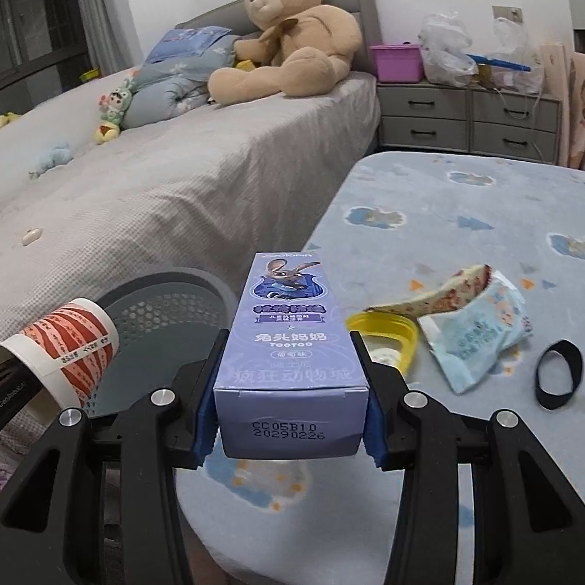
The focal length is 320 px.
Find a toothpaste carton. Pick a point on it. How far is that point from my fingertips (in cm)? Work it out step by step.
Where the fingertips would meet: at (292, 346), depth ≈ 12.9 cm
Toothpaste carton: at (290, 387), depth ≈ 8.0 cm
Forward = object depth − fingertip depth = 8.0 − 12.9 = -4.9 cm
Right of the fingertips ≈ -0.1 cm
Down from the fingertips ≈ -0.2 cm
Distance = √(forward² + right² + down²) = √((-4.9)² + (-0.1)² + (-0.2)²) = 4.9 cm
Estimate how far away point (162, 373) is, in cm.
46.6
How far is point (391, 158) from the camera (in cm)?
58.8
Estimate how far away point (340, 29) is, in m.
1.139
